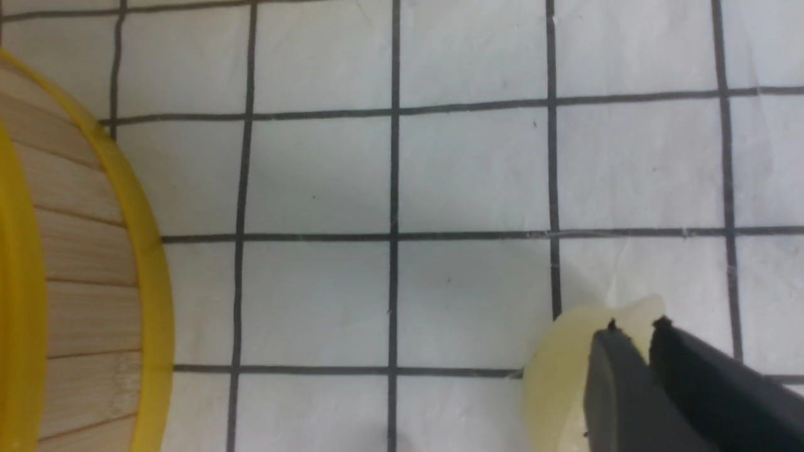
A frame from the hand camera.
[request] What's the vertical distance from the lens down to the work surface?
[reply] 180 millimetres
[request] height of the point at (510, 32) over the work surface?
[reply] 0 millimetres
